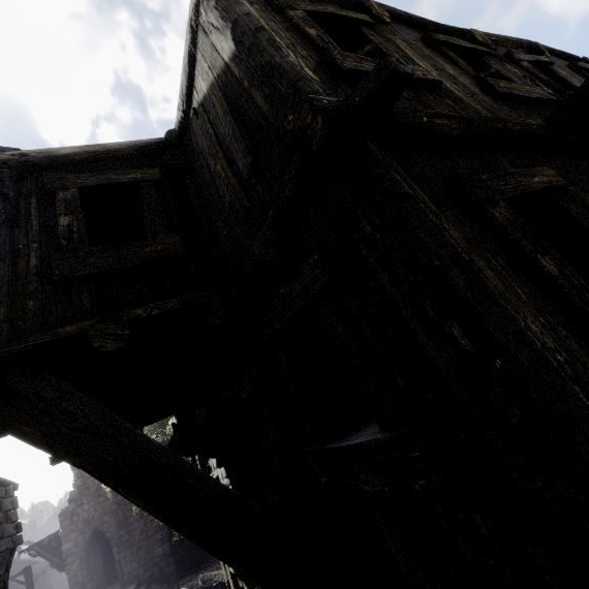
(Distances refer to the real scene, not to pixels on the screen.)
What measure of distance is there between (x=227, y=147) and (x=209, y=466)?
241 inches

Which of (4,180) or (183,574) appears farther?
(183,574)

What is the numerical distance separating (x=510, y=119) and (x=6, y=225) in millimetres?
4975

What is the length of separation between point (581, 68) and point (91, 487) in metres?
31.8

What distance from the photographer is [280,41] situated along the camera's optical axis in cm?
245

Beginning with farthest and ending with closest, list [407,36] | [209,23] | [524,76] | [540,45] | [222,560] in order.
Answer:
[540,45], [524,76], [407,36], [209,23], [222,560]

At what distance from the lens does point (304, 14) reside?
310 centimetres

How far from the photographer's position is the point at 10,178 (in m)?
3.64

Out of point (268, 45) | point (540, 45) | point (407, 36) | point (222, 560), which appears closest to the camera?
point (268, 45)

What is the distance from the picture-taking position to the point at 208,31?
312 cm

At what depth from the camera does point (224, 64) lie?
9.57ft

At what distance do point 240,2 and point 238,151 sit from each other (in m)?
1.28

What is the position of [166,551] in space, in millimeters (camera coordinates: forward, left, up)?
(22766, 8712, -17310)

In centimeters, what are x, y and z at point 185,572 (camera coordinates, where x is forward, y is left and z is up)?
(2333, 761, -1917)

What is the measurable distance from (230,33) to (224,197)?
4.67 ft

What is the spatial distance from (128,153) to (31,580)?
27.8 metres

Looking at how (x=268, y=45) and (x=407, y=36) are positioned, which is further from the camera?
(x=407, y=36)

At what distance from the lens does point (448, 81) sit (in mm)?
3574

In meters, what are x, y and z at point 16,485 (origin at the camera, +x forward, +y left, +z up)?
(13.00, 11.02, -7.49)

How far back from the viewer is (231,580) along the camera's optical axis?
6.29m

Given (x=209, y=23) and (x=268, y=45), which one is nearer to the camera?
(x=268, y=45)

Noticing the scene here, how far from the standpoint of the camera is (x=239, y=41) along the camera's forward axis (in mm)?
2606

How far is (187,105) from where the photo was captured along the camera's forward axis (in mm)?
4202
